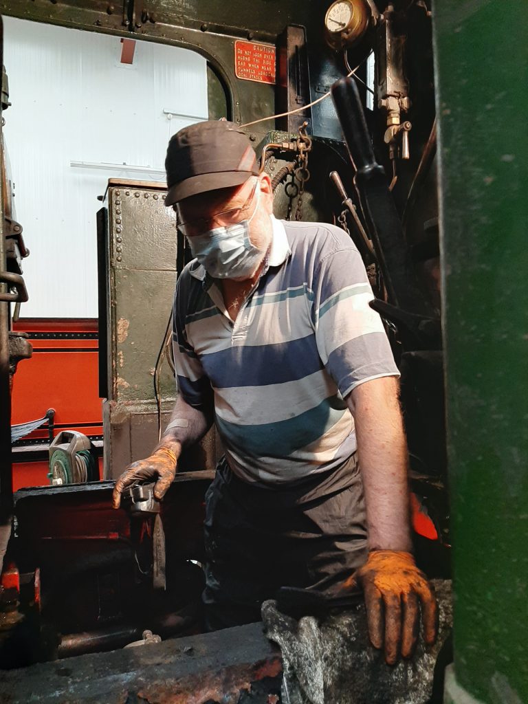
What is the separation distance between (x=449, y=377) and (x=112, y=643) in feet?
6.70

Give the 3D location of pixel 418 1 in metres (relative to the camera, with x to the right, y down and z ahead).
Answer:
(0.87, -1.97, 2.85)

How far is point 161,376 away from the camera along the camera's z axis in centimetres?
303

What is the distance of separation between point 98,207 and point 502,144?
23.4ft

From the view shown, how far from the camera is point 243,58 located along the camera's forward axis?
3.19 metres

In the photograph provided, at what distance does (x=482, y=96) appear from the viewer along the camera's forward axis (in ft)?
1.65

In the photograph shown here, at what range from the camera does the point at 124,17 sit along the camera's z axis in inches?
116

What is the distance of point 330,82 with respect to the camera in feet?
10.6

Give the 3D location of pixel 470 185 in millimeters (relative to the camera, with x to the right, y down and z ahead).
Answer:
(210, -168, 515)

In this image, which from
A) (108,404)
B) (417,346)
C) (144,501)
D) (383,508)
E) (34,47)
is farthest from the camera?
(34,47)

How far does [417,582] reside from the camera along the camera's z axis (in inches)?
31.0

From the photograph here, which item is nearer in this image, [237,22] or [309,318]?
[309,318]

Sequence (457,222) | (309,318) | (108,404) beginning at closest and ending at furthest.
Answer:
1. (457,222)
2. (309,318)
3. (108,404)

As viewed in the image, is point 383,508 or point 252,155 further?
point 252,155

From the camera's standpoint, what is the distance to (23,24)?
20.2 feet

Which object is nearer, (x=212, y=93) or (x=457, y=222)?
(x=457, y=222)

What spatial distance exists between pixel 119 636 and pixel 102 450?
316 centimetres

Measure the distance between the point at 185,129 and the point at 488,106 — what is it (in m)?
1.11

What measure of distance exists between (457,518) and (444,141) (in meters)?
0.41

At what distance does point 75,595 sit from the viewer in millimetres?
2260

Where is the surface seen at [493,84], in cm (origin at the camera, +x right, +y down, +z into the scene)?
(22, -26, 50)

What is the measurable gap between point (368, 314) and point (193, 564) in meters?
1.80

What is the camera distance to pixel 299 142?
3.00 metres
